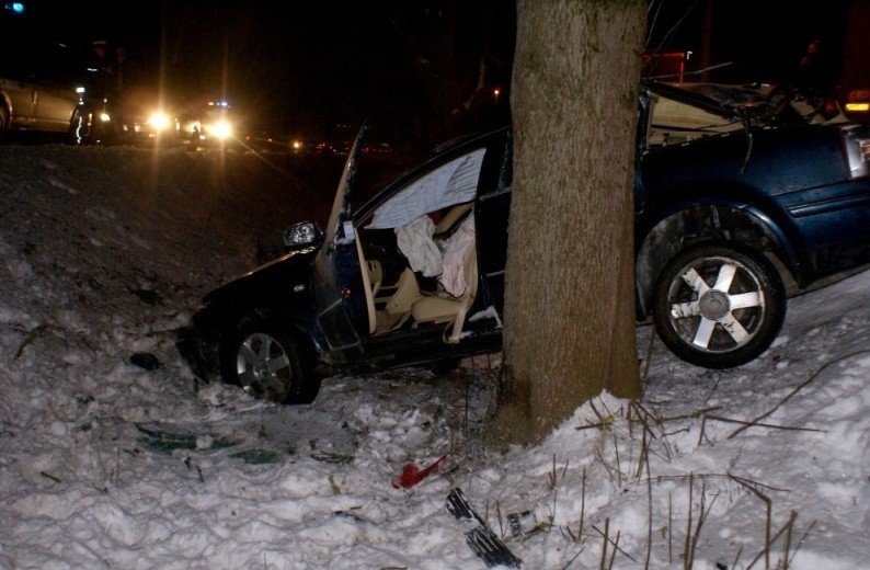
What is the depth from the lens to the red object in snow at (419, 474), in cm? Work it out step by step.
Opposite edges: (393, 486), (446, 455)
Real size across the line of sight ≈ 35.4 cm
Size in pixels = √((446 − 393)² + (486 − 455)²) = 61 px
Focal length ≈ 780 px
Distance = focal length × real size ÷ size in pixels = 780 × 35.4 ÷ 61 = 452.7 cm
